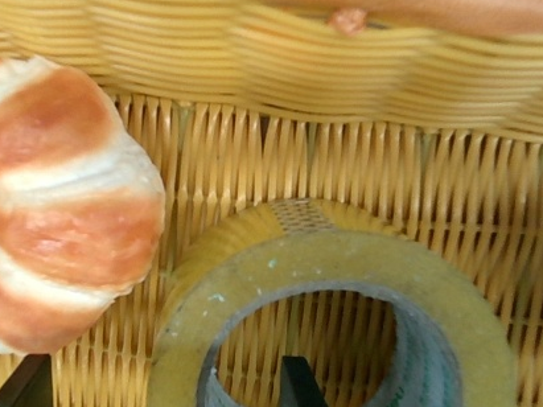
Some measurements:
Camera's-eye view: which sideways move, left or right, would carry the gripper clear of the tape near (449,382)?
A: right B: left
B

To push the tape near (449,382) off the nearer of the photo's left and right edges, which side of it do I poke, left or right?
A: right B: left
B

